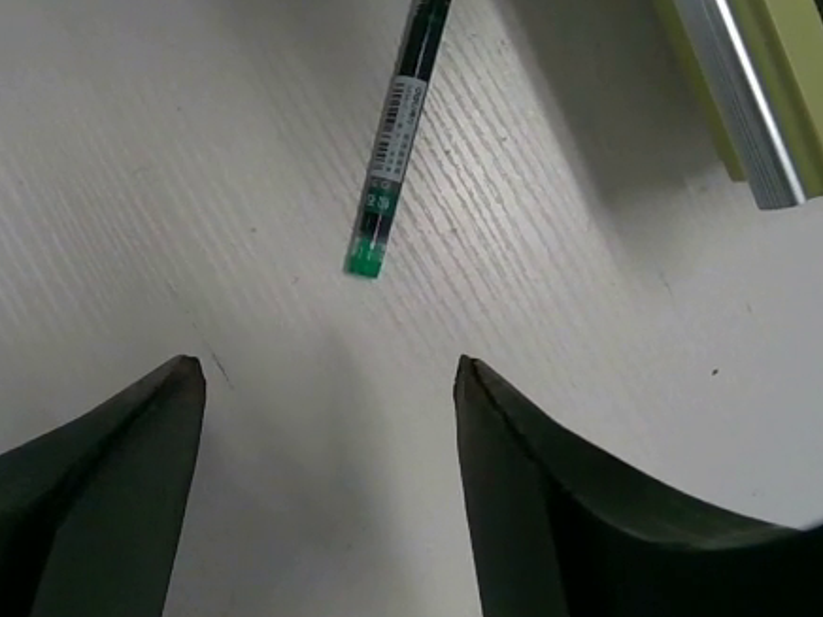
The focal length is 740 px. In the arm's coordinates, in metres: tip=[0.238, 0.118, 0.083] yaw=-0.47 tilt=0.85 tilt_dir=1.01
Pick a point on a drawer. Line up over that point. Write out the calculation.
Drawer: at (776, 38)
Going straight down, the gripper lands at: (314, 339)
Error right in the picture ~ 0.092 m
Error up in the picture ~ 0.070 m
Picture right, in the arm's axes = (cos(yaw), sin(yaw)) = (cos(-0.47), sin(-0.47)) = (0.892, -0.453)
Picture up, in the arm's axes = (-sin(yaw), cos(yaw)) = (0.453, 0.892)
Move = error right * picture right + error up * picture up = 0.092 * (0.892, -0.453) + 0.070 * (0.453, 0.892) = (0.114, 0.021) m
Target = tip + move = (0.238, 0.118) + (0.114, 0.021) = (0.352, 0.139) m
Distance to move = sqrt(0.114**2 + 0.021**2) = 0.116 m
Lined up before moving (within 0.02 m)? 0.116 >= 0.02, so no
